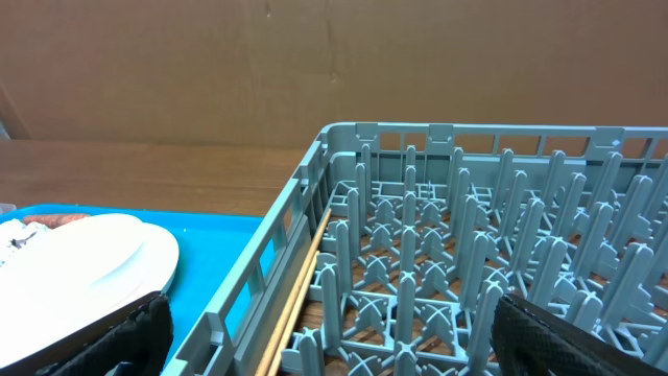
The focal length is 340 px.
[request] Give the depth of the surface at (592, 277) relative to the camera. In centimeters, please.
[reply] 32 cm
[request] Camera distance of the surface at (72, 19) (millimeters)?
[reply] 630 mm
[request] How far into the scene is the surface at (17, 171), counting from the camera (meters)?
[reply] 0.64 m
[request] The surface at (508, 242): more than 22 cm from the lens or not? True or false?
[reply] True
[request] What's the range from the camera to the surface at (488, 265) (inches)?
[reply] 14 in
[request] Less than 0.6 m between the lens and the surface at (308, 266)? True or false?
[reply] True
